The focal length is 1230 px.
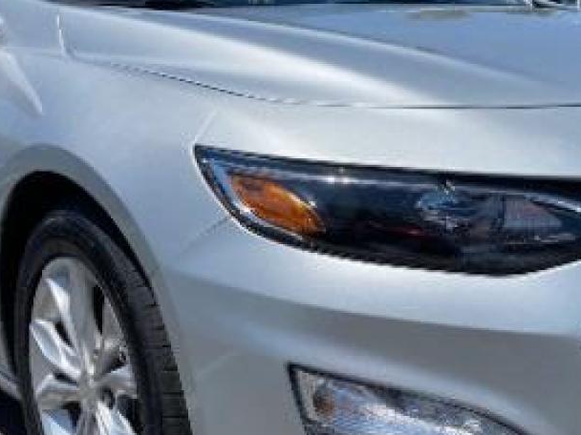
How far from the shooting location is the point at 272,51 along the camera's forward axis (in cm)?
241

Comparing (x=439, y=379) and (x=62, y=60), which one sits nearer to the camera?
(x=439, y=379)

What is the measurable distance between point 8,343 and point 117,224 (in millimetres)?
792

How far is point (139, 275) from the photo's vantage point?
2.35 m

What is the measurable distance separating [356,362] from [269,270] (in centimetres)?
21

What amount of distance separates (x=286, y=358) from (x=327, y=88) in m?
0.50

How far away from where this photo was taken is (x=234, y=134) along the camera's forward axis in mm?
2193

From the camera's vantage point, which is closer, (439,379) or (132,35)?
(439,379)

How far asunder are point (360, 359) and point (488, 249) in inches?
10.8

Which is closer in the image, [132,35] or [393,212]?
[393,212]

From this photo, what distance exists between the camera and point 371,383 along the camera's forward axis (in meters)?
2.01

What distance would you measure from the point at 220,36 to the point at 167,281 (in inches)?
22.8

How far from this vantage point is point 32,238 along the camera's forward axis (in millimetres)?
2727

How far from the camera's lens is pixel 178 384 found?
228 cm

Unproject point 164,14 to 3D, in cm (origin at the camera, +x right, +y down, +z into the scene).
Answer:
(-28, -45, 281)

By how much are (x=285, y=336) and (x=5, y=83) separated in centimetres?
117

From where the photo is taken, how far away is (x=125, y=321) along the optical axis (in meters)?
2.39

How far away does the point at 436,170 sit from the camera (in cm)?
203

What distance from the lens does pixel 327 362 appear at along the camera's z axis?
79.6 inches

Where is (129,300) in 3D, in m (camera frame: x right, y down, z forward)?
(-0.30, 0.16, 2.35)

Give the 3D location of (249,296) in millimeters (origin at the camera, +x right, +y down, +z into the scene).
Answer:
(-68, 133, 2085)
